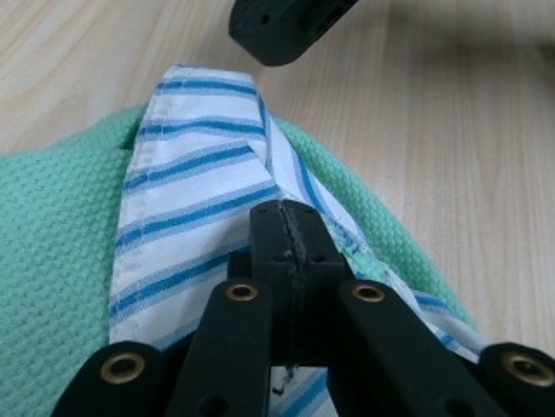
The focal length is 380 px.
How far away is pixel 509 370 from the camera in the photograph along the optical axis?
2.29 inches

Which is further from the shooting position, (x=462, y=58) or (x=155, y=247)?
(x=462, y=58)

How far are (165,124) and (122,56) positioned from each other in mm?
64

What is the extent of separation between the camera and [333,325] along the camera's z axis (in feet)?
0.25

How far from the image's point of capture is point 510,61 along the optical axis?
0.22m

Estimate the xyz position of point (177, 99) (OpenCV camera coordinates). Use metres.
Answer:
(-0.031, -0.033, 0.114)

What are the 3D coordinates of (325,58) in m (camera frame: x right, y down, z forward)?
(0.022, -0.071, 0.181)

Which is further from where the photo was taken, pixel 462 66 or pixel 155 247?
pixel 462 66

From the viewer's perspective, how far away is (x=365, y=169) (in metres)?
0.16

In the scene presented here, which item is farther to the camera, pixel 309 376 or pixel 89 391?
pixel 309 376

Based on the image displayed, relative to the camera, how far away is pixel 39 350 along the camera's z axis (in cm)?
7.9

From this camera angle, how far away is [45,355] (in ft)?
0.26

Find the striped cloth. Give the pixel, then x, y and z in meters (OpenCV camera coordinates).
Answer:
[184,200], at (-0.025, -0.002, 0.098)

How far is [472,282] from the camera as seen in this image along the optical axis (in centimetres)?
14.6

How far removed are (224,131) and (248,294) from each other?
62mm

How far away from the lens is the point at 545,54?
0.749 feet
